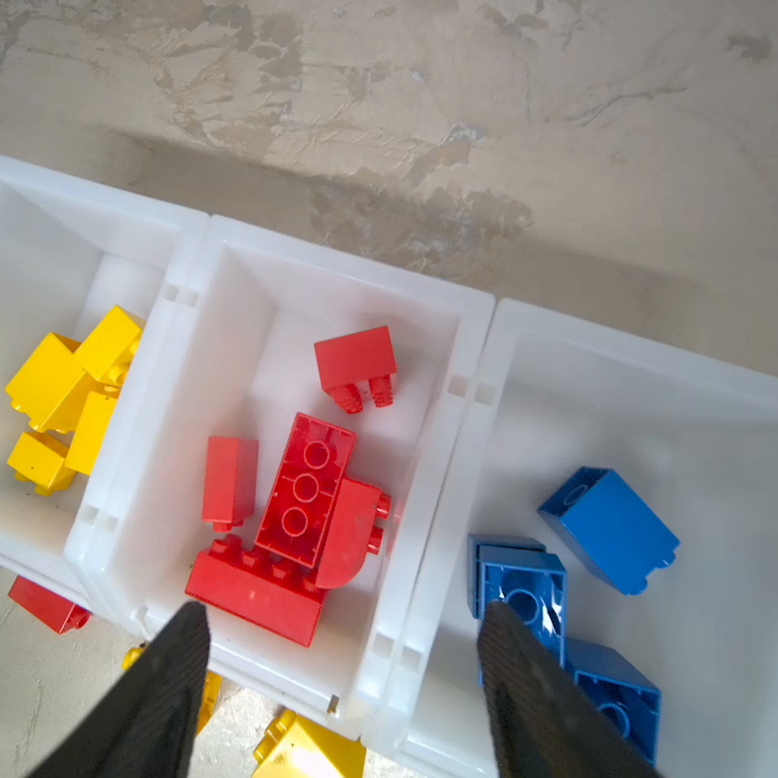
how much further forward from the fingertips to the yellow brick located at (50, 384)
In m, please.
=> Approx. 0.147 meters.
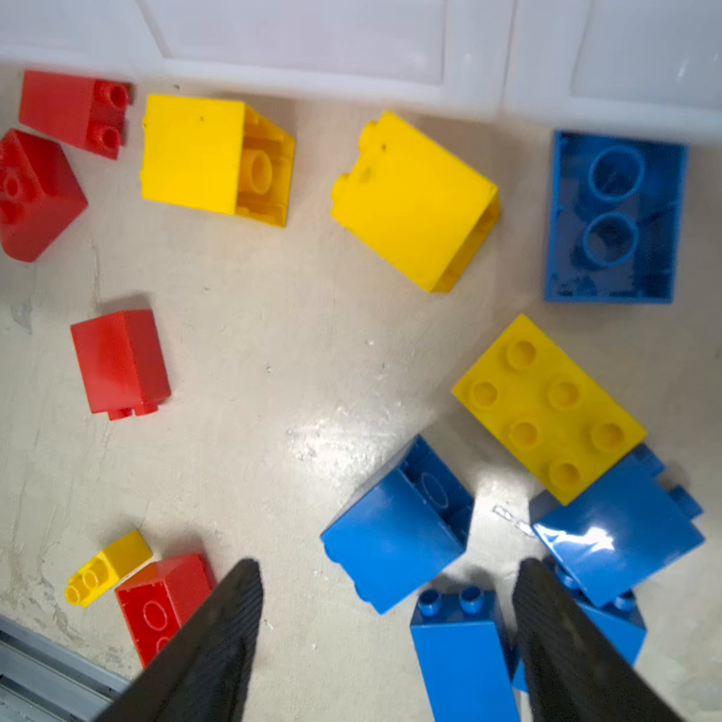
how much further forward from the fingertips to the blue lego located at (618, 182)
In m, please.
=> Approx. 0.062 meters.
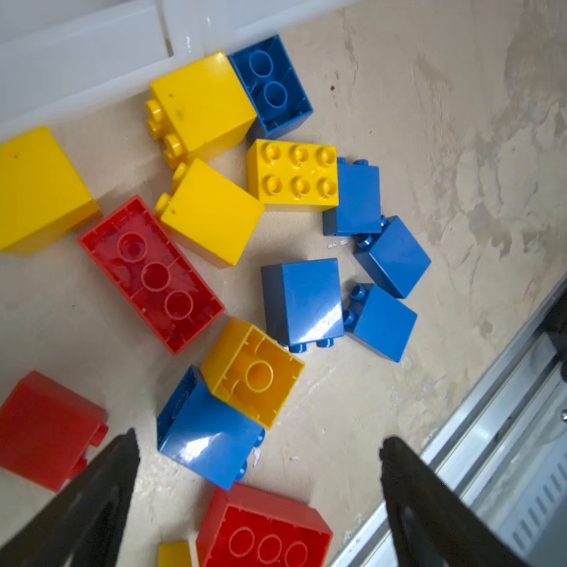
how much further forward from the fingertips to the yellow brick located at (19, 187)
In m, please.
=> Approx. 0.058 meters.
